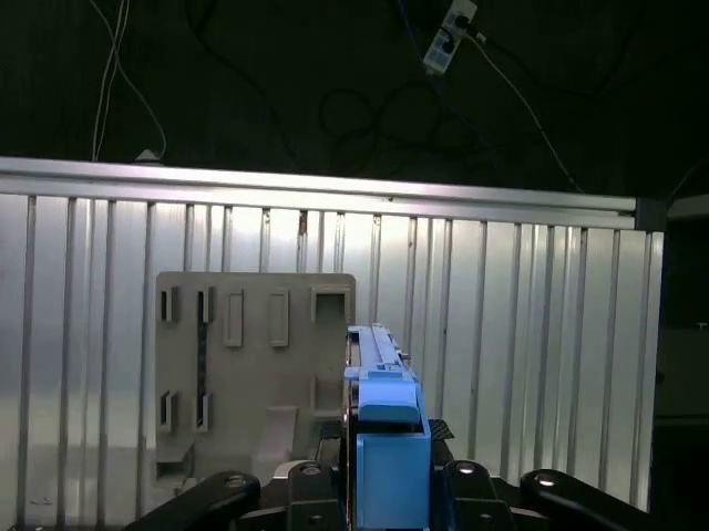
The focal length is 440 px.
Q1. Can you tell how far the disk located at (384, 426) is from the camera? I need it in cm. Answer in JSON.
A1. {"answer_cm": 12.6}

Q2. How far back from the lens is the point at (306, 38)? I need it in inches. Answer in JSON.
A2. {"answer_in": 50.9}

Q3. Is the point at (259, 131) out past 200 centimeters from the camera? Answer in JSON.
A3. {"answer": false}

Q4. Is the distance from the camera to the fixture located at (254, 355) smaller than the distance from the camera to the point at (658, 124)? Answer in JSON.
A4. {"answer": true}

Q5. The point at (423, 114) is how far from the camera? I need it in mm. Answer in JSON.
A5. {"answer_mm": 1328}

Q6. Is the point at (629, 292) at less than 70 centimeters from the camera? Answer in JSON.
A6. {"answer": true}

